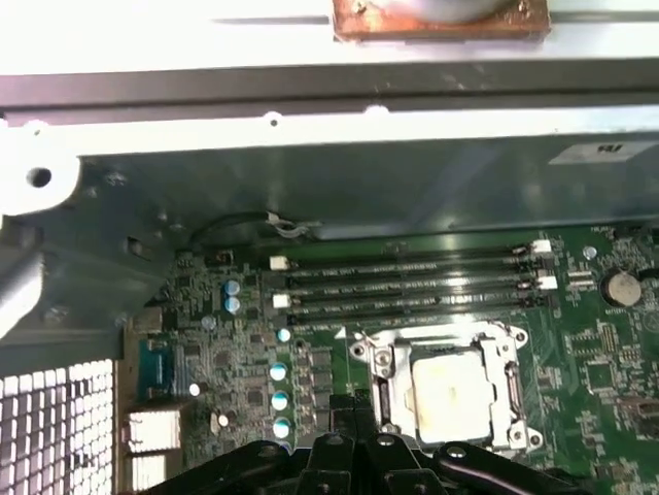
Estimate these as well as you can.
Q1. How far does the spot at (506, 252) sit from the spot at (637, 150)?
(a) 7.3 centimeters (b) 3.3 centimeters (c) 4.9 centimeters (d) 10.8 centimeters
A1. d

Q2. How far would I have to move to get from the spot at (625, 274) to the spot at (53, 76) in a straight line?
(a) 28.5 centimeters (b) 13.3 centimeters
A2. a

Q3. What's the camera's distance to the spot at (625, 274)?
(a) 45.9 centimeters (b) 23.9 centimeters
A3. b

